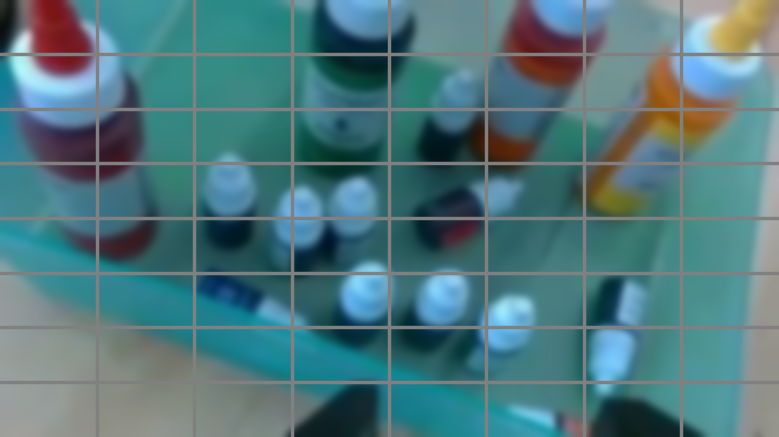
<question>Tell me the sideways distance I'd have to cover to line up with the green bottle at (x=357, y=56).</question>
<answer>For the green bottle at (x=357, y=56): 3.3 centimetres to the left.</answer>
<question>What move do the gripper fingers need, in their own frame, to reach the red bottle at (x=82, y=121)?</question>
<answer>It needs 10.4 centimetres to the left, 2.6 centimetres up and 11.8 centimetres forward.</answer>
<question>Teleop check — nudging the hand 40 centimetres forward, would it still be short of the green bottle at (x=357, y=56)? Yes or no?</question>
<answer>no</answer>
